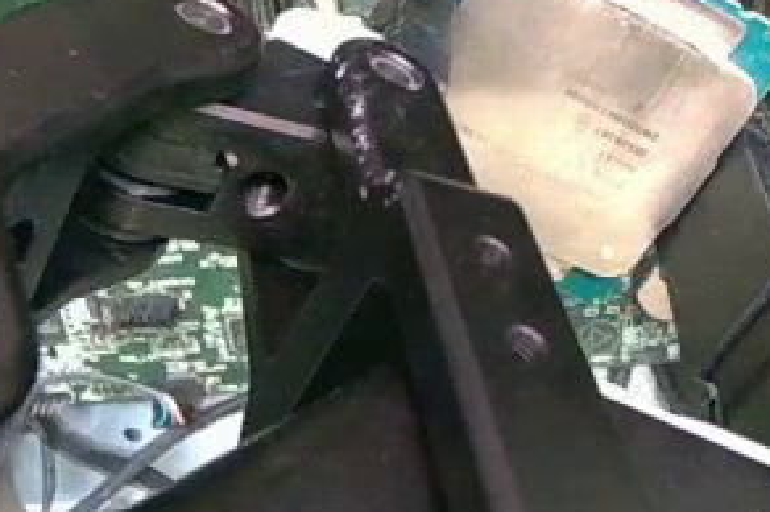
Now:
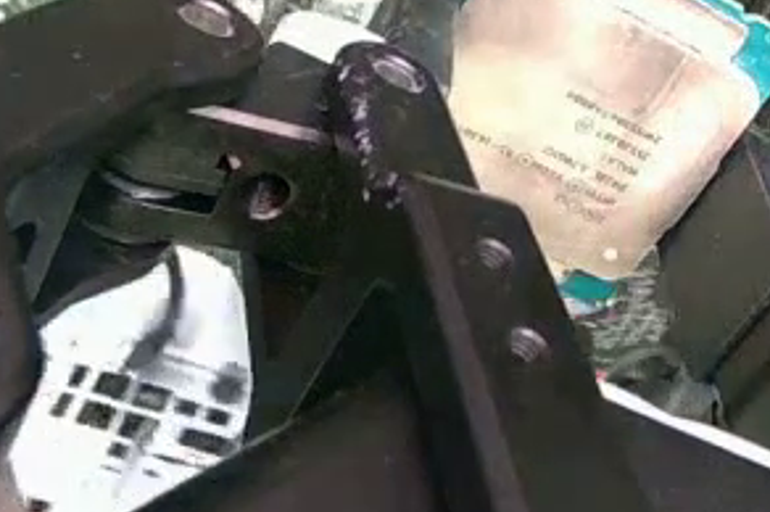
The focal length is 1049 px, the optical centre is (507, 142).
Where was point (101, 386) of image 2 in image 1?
out of view
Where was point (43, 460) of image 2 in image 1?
out of view
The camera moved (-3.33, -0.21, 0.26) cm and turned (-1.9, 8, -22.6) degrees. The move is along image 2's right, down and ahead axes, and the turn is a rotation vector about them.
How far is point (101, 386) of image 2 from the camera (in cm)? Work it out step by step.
Match in image 1: out of view, so can't triangulate
Estimated depth: about 33.1 cm
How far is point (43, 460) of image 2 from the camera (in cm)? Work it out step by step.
Match in image 1: out of view, so can't triangulate
Estimated depth: about 30.1 cm
